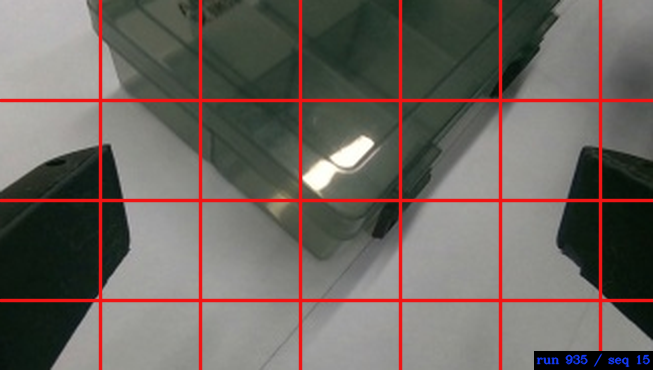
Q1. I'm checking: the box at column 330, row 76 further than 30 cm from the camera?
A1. No.

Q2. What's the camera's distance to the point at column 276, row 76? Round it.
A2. 17 cm.

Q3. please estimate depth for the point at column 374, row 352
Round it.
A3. 17 cm.

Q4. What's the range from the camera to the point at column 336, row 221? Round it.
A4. 14 cm.

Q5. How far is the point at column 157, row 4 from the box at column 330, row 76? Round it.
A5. 7 cm.

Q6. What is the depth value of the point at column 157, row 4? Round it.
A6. 17 cm.

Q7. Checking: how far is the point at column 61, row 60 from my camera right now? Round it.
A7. 20 cm.

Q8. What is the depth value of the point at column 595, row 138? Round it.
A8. 25 cm.

